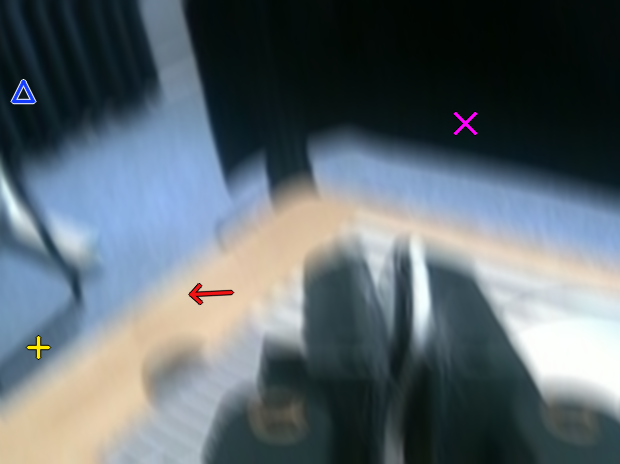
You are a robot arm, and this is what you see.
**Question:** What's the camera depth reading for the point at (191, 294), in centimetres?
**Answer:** ~53 cm

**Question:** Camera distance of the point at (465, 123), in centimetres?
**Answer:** ~149 cm

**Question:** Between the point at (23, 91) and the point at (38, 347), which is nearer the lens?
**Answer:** The point at (38, 347)

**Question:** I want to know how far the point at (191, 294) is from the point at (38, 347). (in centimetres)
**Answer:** ~104 cm

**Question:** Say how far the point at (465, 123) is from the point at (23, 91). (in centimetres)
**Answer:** ~139 cm

